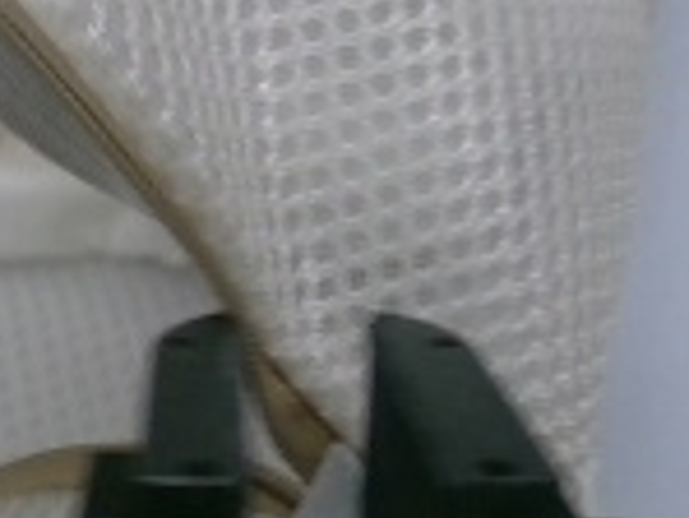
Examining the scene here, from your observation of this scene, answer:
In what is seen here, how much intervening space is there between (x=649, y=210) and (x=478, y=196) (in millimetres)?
101

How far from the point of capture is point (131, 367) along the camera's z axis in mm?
146

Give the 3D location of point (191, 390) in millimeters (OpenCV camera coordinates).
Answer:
(-14, 12, 90)

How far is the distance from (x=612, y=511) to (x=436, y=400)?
0.275 ft

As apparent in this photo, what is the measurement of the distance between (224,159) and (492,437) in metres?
0.046

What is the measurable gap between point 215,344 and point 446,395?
0.025 metres

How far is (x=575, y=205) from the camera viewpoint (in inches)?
5.16

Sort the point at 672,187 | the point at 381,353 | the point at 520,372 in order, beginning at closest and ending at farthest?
the point at 381,353, the point at 520,372, the point at 672,187

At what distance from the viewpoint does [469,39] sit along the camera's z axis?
12.3 centimetres

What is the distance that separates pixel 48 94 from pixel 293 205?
3.1 centimetres

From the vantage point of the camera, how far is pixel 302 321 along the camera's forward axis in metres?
0.108

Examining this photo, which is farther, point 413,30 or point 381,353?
point 413,30

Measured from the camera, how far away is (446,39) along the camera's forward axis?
0.399 feet

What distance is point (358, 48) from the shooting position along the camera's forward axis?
0.384ft

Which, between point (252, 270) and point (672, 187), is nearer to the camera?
point (252, 270)

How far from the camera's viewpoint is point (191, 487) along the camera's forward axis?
0.075 metres

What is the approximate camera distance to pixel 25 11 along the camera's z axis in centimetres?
10.2

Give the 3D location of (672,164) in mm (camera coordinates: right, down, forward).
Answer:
(67, -19, 220)

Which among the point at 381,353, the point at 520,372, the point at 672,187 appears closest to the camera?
the point at 381,353

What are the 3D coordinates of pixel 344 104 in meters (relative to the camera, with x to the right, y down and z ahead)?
(0.000, -0.017, 0.115)

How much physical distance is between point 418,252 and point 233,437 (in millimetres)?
40

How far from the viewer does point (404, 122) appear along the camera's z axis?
116mm
